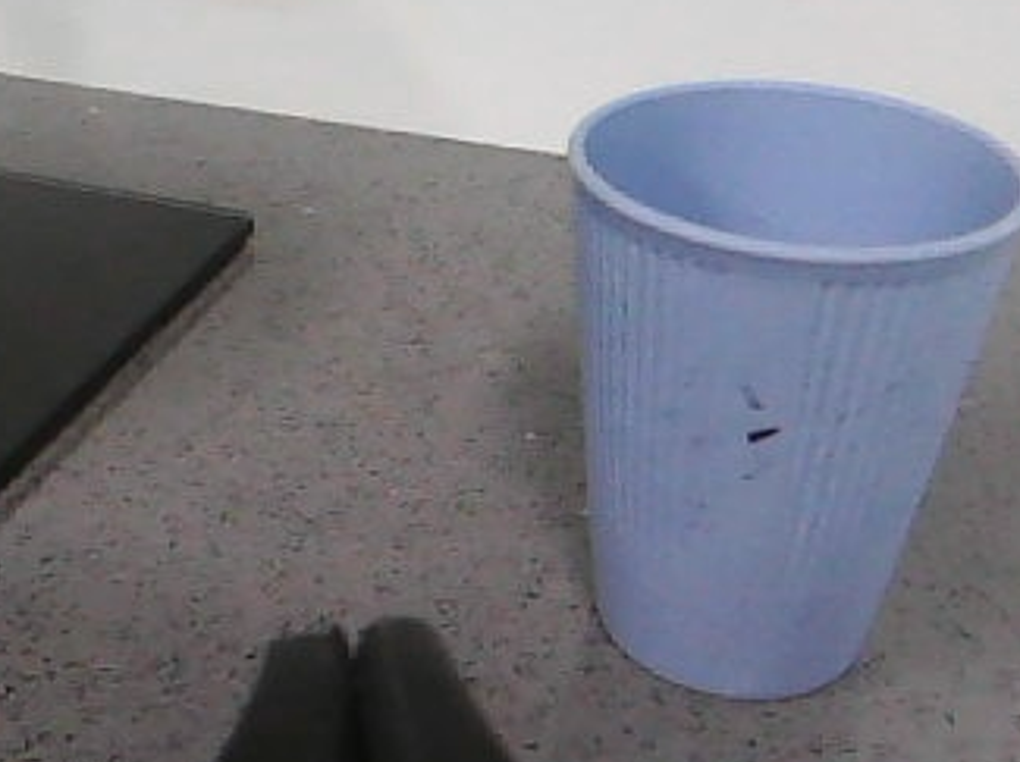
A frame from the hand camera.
**the pale blue ribbed cup how wide
Reply in plain English.**
Best guess: 2.7 inches.

**how long is the thing, the pale blue ribbed cup
Reply in plain English.**
4.8 inches, roughly.

